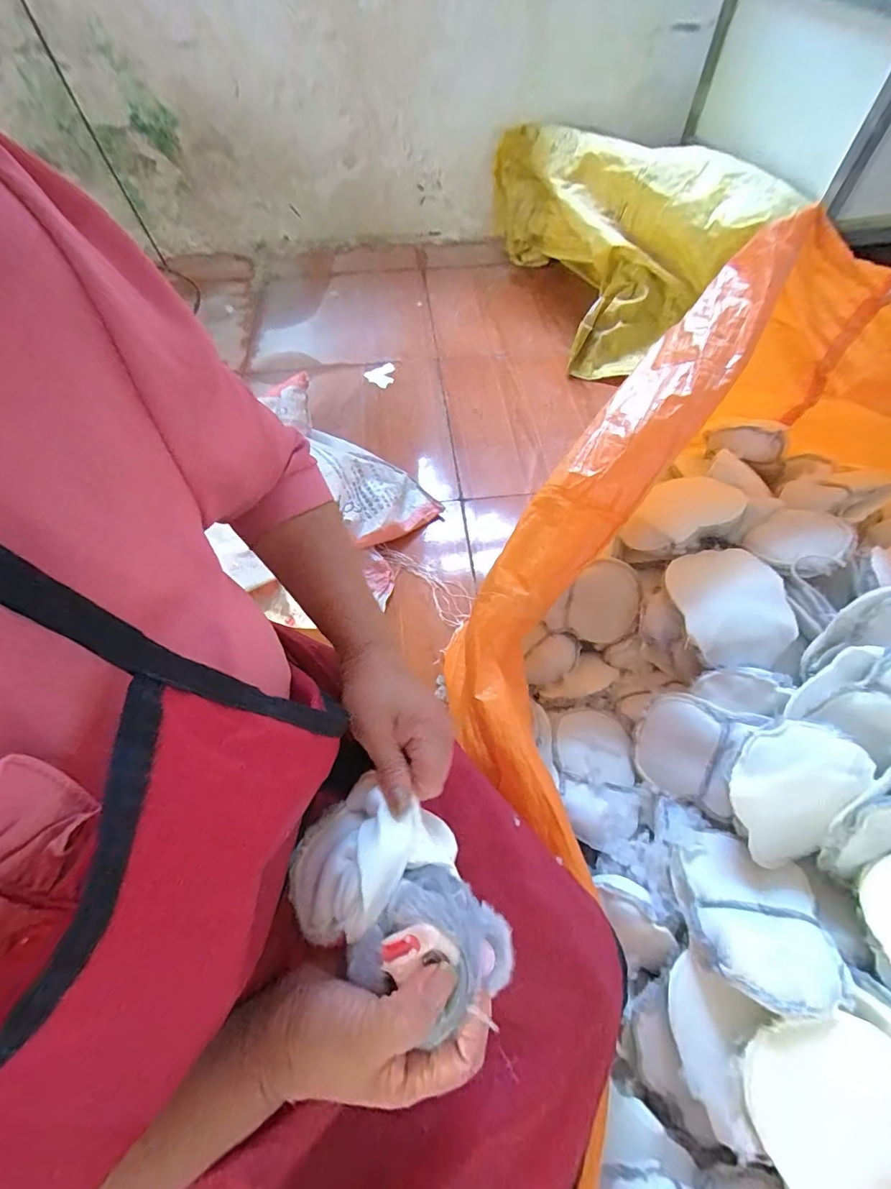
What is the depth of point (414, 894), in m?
0.26
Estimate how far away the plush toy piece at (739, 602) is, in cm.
65.2
